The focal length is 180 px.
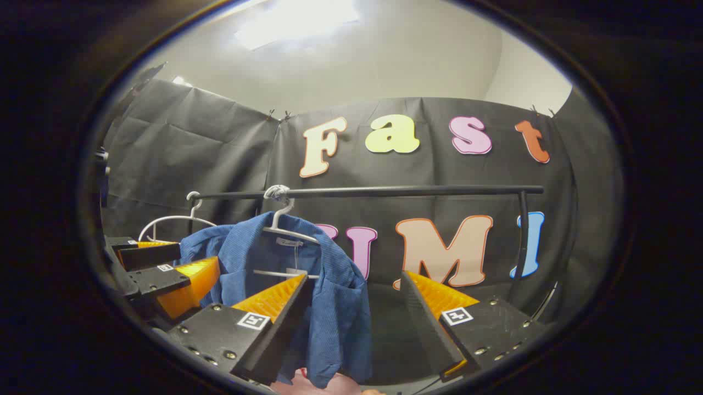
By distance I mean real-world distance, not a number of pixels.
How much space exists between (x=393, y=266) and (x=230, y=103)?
1352 millimetres

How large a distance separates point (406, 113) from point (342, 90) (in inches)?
22.74

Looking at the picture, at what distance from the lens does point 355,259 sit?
2.131 ft

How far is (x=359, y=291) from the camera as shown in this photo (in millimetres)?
346

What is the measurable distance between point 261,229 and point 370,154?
0.61 meters

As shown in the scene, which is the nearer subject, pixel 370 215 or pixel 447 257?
pixel 447 257

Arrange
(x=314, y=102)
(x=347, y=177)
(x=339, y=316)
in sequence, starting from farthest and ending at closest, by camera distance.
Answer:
(x=314, y=102), (x=347, y=177), (x=339, y=316)

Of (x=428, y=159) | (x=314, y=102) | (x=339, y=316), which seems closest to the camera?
(x=339, y=316)

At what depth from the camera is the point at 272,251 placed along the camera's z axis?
0.31 meters

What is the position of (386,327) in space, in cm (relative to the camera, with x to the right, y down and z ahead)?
(13.6, 57.0, 51.6)

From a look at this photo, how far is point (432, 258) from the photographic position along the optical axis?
52.8cm

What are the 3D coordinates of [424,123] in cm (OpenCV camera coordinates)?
(34.8, -42.8, 71.5)

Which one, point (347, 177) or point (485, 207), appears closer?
point (485, 207)

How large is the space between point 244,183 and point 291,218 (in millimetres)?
644

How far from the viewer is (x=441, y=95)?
0.81 meters

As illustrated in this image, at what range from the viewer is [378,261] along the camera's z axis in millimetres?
610

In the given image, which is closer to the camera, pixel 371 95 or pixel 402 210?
pixel 402 210

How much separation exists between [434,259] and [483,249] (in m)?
0.19

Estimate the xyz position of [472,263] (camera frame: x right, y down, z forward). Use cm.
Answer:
(42.2, 24.5, 47.5)

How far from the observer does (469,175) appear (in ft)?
1.89

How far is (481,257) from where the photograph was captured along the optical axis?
46.6 centimetres

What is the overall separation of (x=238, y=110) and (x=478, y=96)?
1.57m

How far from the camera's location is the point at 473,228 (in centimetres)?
49.3
